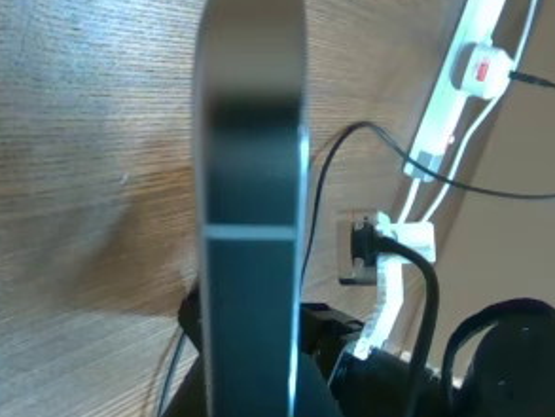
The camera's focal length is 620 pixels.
[request] which one closer to camera, the spot at 95,207 or the spot at 535,287?
[reply] the spot at 95,207
[request] What is the depth value of the spot at 436,114?
[reply] 0.618 metres
[request] At what distance from the camera does the spot at 120,126 appear?
[reply] 0.250 metres
[request] How far into the scene is the spot at 129,211, counting from the camera?
[reply] 0.279 metres
[request] checking depth order, the spot at 80,156 or the spot at 245,378 nearer the camera?
[reply] the spot at 245,378
[request] Between the spot at 80,156 and the spot at 436,114, how far is it?
[reply] 0.454 metres
